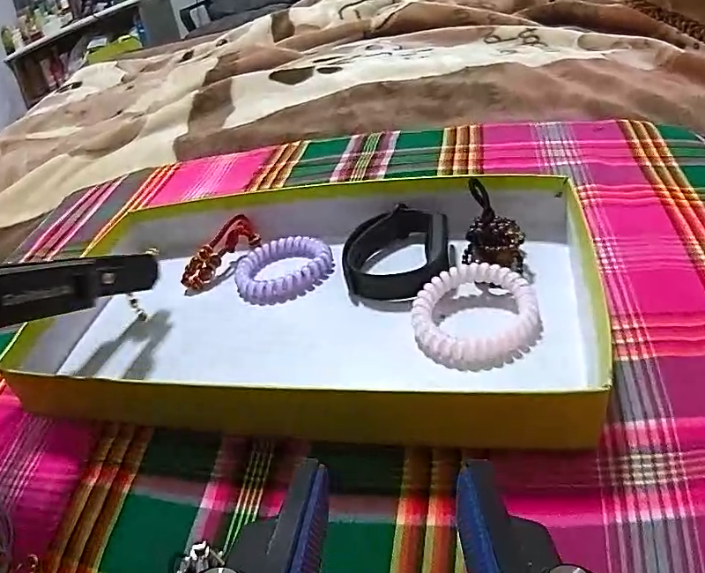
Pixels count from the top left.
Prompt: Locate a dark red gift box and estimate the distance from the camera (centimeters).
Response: not visible

Prompt: Find a plaid cloth and give the pixel.
Response: (701, 454)

Prompt: Can you tell how far point (94, 295) is from the camera, in centimeters? Number only.
Response: 19

Prompt: What's the camera depth reading for point (546, 323), in centimeters? Number only.
Response: 23

